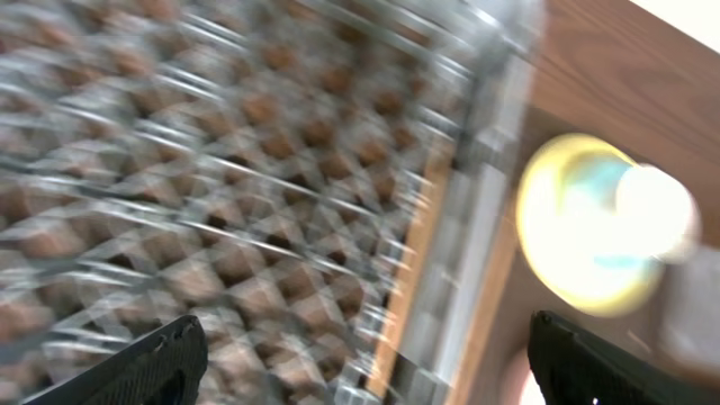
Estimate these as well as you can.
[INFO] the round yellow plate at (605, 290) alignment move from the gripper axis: right 274 mm, then down 196 mm
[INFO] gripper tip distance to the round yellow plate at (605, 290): 421 mm
